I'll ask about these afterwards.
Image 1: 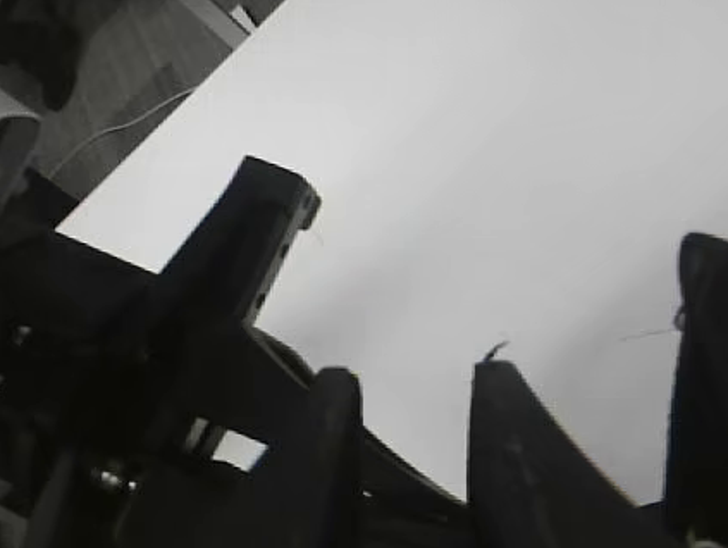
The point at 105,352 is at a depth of 22.4 cm.
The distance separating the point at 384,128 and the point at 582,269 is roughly 18.9 cm.
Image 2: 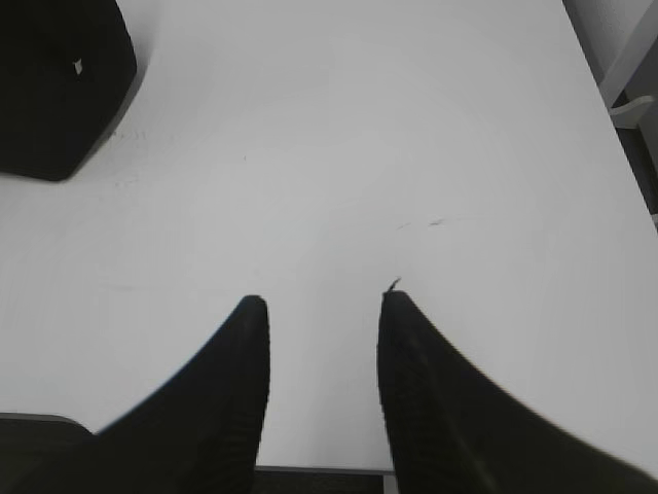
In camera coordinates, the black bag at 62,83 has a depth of 34.9 cm.
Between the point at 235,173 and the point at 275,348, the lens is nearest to the point at 275,348.
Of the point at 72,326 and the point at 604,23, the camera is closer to the point at 72,326.
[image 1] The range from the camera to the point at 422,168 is 50.7 cm.
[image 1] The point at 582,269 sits 40.8 cm from the camera.
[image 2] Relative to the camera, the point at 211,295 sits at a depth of 34.9 cm.
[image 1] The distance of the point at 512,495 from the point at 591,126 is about 38.0 cm.
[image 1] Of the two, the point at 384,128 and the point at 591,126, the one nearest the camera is the point at 591,126.
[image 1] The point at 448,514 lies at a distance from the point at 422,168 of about 32.6 cm.
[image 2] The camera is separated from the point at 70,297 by 34.8 cm.
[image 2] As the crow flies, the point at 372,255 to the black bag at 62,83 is 24.6 cm.
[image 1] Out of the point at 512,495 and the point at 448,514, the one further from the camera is the point at 448,514.
